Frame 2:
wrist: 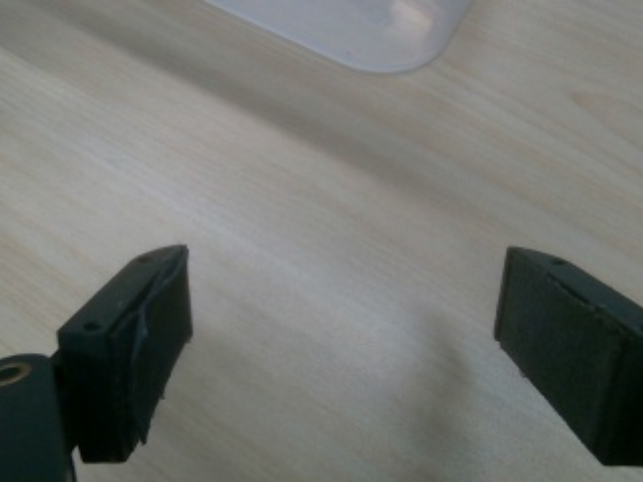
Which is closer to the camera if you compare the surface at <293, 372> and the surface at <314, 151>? surface at <293, 372>
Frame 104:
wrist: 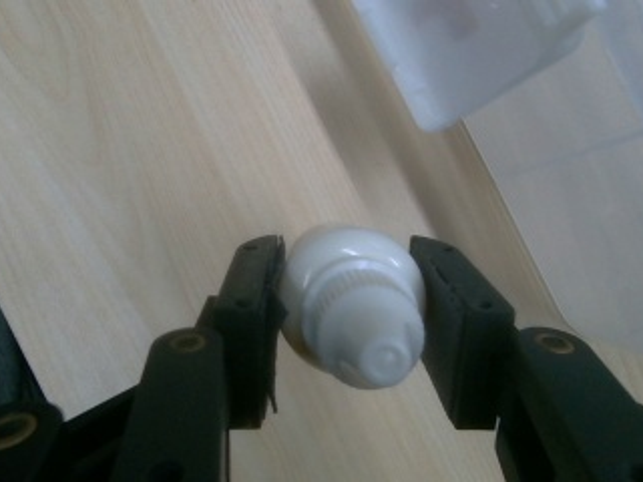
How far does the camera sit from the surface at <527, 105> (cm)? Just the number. 20.0
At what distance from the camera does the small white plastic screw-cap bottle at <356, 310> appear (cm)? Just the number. 7.1
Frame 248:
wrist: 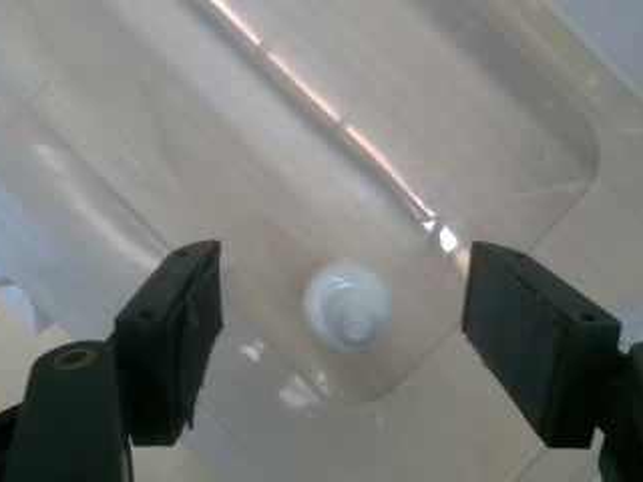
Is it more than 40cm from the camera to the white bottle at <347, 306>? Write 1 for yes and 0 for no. 0
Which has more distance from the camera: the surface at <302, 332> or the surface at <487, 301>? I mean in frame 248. surface at <302, 332>
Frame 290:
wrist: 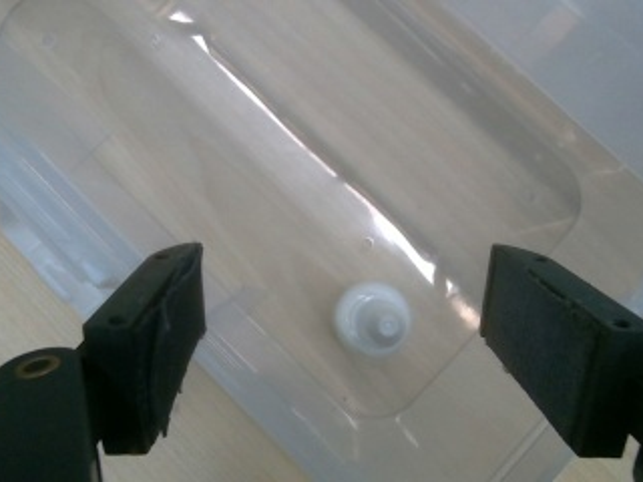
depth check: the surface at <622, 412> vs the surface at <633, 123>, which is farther surface at <633, 123>
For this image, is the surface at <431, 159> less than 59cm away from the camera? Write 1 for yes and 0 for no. 1
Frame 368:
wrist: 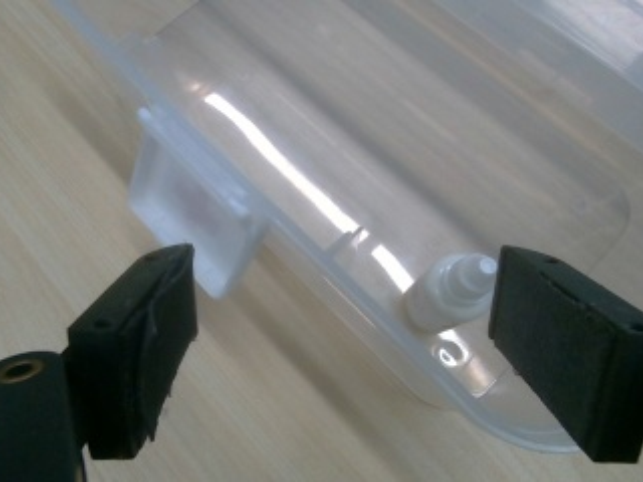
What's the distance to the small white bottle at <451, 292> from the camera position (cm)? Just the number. 18.2
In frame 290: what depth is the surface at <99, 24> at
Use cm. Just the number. 24.2
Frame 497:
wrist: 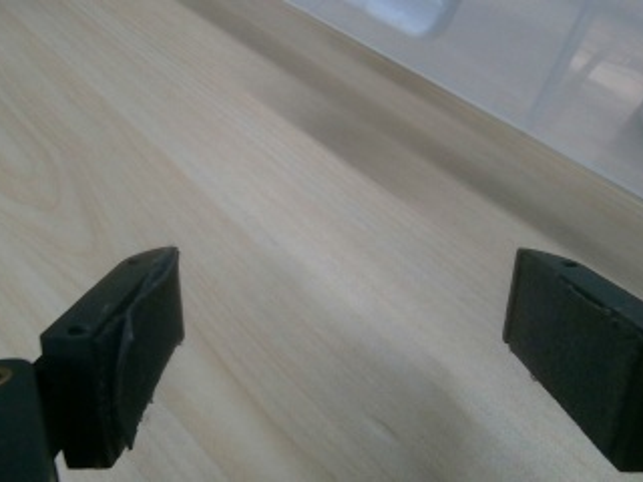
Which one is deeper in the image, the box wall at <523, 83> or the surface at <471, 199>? box wall at <523, 83>
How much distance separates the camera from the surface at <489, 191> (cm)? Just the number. 16.4
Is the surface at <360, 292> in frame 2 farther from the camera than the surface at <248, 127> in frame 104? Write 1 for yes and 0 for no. 0
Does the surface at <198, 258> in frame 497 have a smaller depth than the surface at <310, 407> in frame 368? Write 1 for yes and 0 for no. 1
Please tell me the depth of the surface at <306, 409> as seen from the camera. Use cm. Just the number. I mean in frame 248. 20.4
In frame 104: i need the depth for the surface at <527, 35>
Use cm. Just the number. 11.4
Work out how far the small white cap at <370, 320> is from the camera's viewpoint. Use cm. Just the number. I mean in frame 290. 23.0
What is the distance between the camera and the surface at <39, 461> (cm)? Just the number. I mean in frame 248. 4.6
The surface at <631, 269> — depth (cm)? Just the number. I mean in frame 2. 13.5
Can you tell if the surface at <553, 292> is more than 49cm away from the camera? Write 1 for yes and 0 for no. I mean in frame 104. 0
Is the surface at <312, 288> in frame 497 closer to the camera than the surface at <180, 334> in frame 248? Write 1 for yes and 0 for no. 0
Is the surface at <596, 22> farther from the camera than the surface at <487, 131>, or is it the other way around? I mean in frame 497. surface at <596, 22>
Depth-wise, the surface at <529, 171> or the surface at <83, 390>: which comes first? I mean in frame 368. surface at <83, 390>
